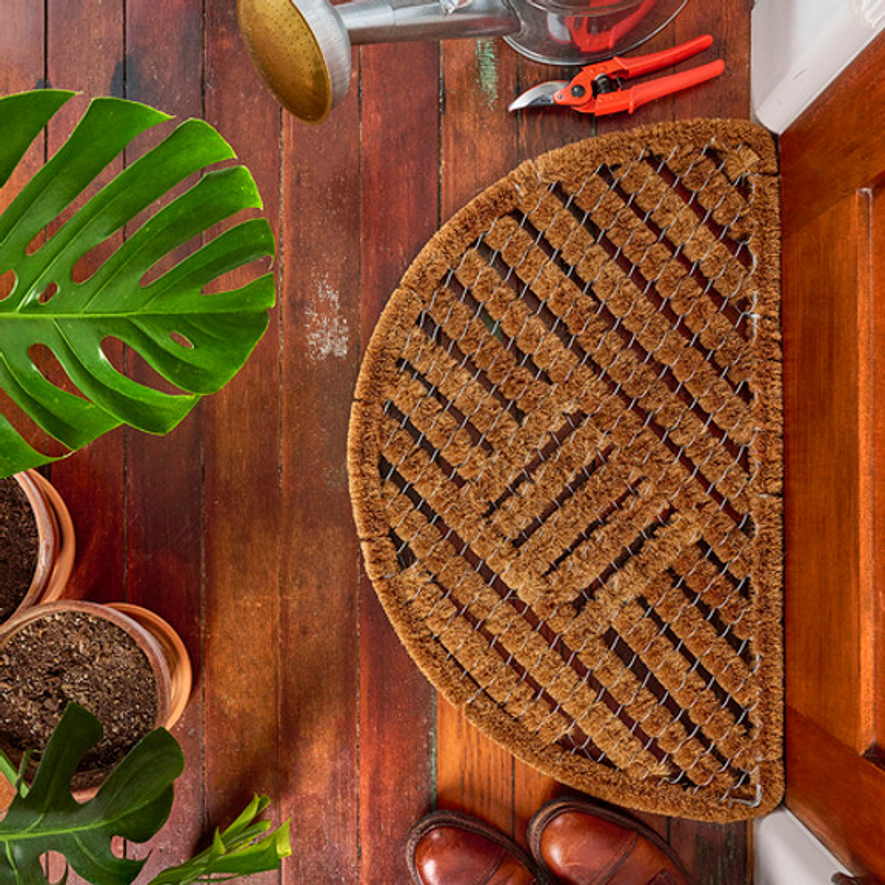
Prompt: What's the length of the vector from the surface at (662,88) to the garden tool @ (611,88), in millimetres?
Response: about 48 mm

Prompt: Estimate the distance between the camera and the terracotta pot @ (48,541). Use millimetres.
Response: about 922 mm

Prompt: Depth to the half-round doormat @ (596,465), please. Use millimetres.
Response: about 1006 mm

